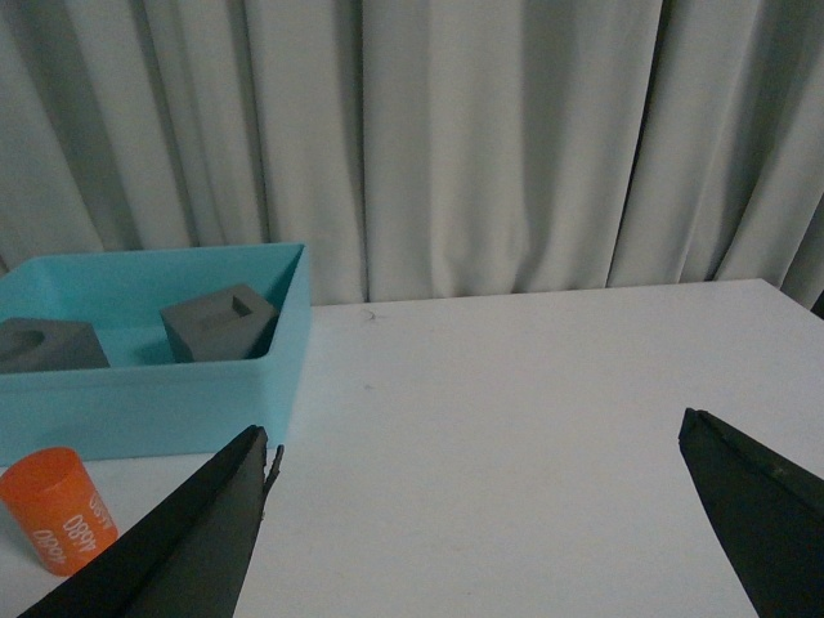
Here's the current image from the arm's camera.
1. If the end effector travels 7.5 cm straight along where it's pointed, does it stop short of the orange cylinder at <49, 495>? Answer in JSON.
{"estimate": true}
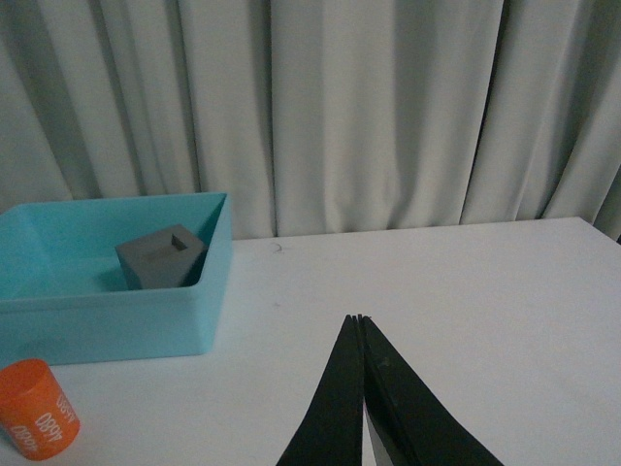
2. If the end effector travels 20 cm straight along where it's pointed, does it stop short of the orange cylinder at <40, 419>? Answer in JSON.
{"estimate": false}
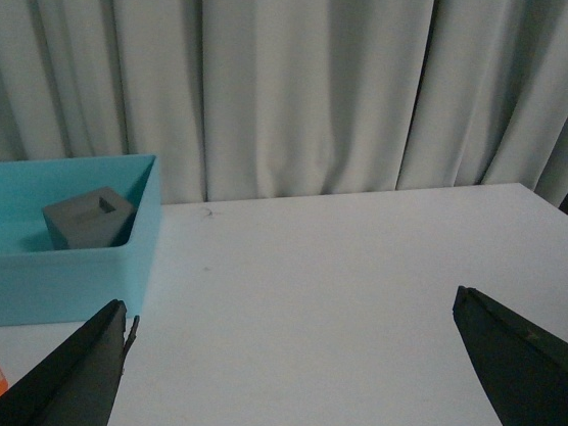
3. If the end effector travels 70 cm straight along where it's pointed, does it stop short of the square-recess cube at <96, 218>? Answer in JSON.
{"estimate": false}
